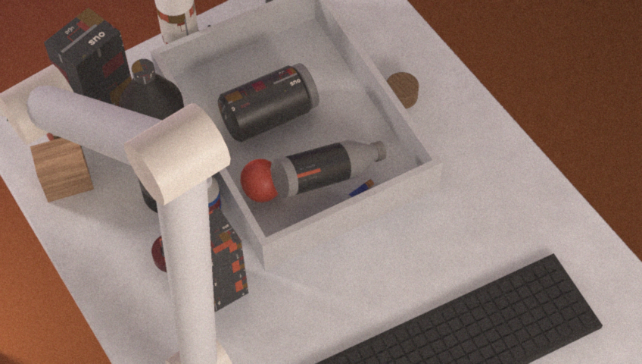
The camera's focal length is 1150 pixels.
| the battery at (361, 188) depth | 176 centimeters |
| which nearer the surface at (201, 217) or the cylinder at (404, 88) | the surface at (201, 217) |
| the surface at (134, 41) depth value | 279 centimeters |
| the surface at (431, 67) depth beyond the surface at (521, 346) | 28 centimeters |
| sensor-to-box at (91, 58) distance | 171 centimeters |
| far object the surface at (78, 106) vs the surface at (294, 55) | the surface at (294, 55) |
